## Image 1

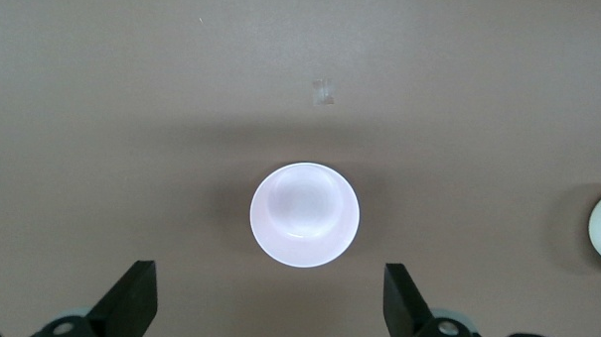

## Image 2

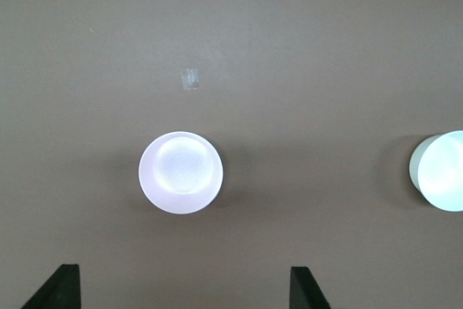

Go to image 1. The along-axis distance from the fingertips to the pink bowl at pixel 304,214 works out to 296 millimetres.
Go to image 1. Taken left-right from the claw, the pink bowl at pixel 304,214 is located 20 millimetres right.
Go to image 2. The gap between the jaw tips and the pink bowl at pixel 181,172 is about 385 millimetres.
